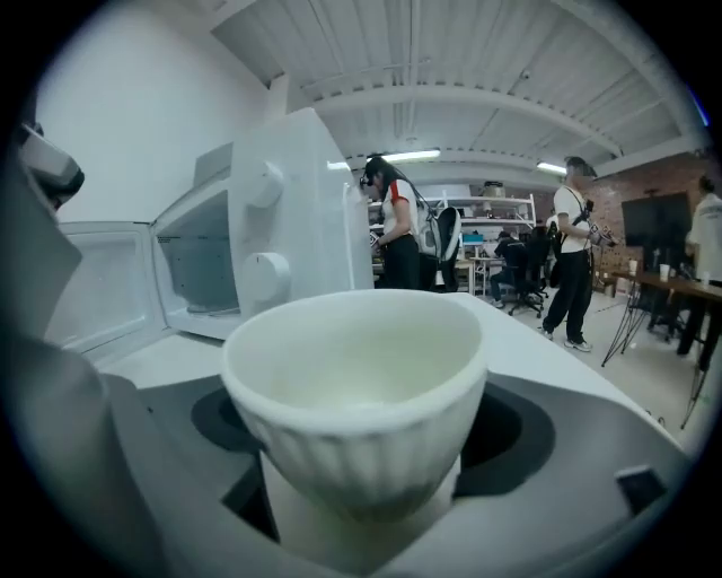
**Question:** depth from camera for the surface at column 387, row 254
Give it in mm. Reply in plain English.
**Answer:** The estimated depth of the surface at column 387, row 254 from the camera is 1150 millimetres.

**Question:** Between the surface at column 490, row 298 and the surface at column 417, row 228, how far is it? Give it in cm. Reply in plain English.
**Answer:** The actual distance between the surface at column 417, row 228 and the surface at column 490, row 298 is close to 196.6 centimetres.

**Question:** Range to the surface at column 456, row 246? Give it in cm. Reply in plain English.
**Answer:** The surface at column 456, row 246 is at a depth of 111.6 centimetres.

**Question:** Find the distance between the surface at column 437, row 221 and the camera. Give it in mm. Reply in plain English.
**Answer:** The surface at column 437, row 221 has a depth from the camera of 1127 millimetres.

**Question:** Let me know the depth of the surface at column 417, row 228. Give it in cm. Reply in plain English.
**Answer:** From the viewpoint of this photo, the surface at column 417, row 228 is 107.8 centimetres away.

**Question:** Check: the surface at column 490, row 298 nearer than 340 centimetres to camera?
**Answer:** yes

